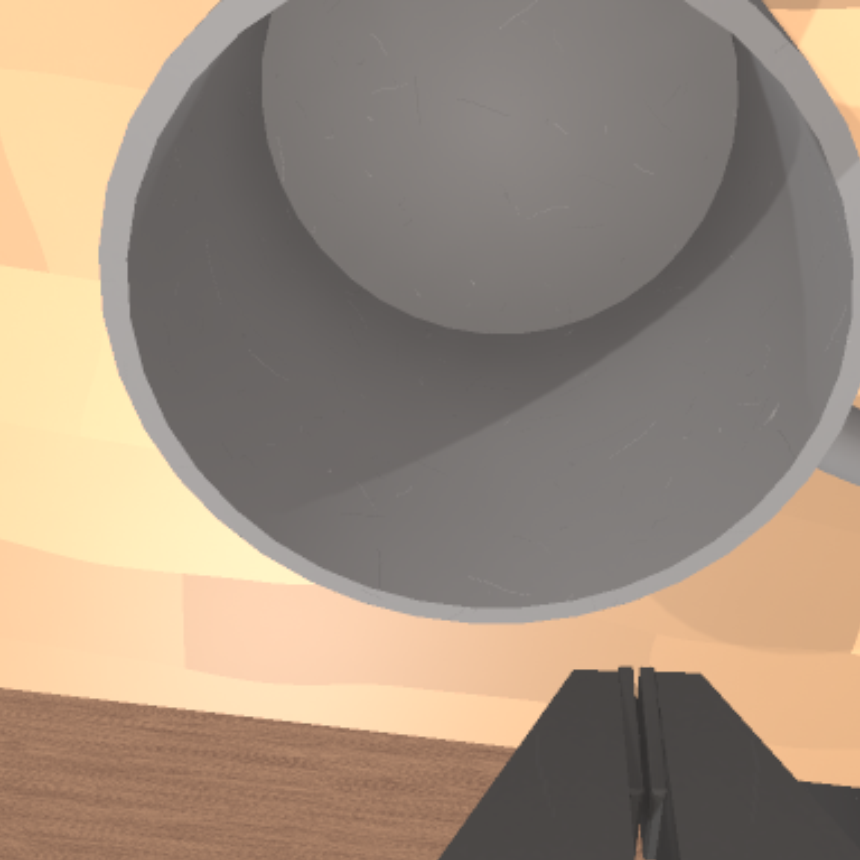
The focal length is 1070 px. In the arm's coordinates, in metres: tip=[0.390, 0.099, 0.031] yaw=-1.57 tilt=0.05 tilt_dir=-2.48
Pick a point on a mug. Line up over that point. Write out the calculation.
Mug: pixel (505, 294)
Spot straight below the gripper: (578, 222)
Offset right in the image ≈ -0.013 m
Offset up in the image ≈ -0.015 m
Image right, in the arm's axes = (cos(yaw), sin(yaw)) = (cos(-1.57), sin(-1.57)) = (0.001, -1.000)
Image up, in the arm's axes = (-sin(yaw), cos(yaw)) = (1.000, 0.001)
Move = offset right × image right + offset up × image up = -0.013 × (0.001, -1.000) + (-0.015) × (1.000, 0.001) = (-0.015, 0.013) m
New position = tip + move = (0.390, 0.099) + (-0.015, 0.013) = (0.375, 0.112) m
Length of the move = √((-0.015)² + 0.013²) = 0.01985 m
Already lined up (within 0.02 m)? 0.01985 < 0.02, so yes
